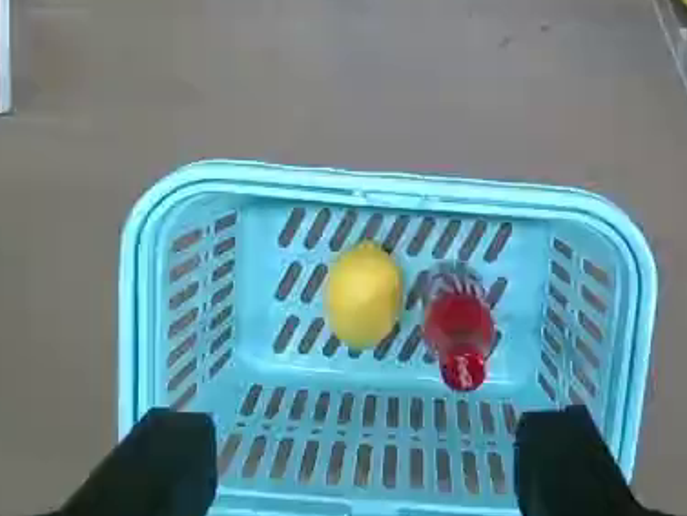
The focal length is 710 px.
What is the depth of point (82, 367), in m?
0.614
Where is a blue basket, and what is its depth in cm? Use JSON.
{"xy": [347, 443], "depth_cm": 52.0}
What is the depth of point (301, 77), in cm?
57.9
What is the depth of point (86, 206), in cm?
59.4
